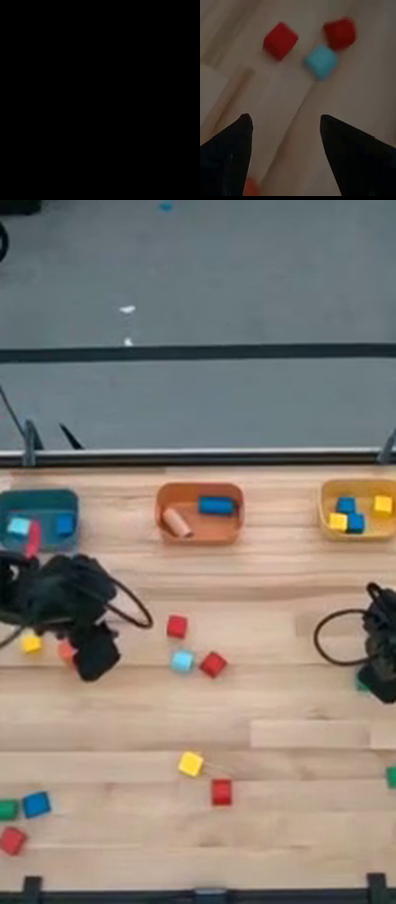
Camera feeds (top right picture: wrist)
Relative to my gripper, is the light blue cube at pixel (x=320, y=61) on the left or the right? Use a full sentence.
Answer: To line up with the light blue cube at pixel (x=320, y=61), the gripper must shift right.
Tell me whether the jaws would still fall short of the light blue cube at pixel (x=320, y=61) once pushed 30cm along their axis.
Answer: no
